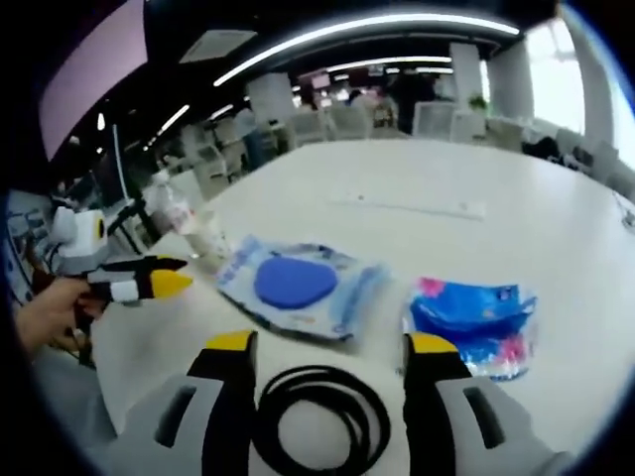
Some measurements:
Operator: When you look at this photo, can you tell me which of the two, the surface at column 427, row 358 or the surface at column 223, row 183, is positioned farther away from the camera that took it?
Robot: The surface at column 223, row 183
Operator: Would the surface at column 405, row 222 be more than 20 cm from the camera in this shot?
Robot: Yes
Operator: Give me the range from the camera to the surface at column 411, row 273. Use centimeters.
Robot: 23.3 cm
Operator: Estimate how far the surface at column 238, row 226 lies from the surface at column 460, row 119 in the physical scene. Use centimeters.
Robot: 315.8 cm
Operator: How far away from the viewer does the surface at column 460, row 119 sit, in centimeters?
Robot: 211.9 cm
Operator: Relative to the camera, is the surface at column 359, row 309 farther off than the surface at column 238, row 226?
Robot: No
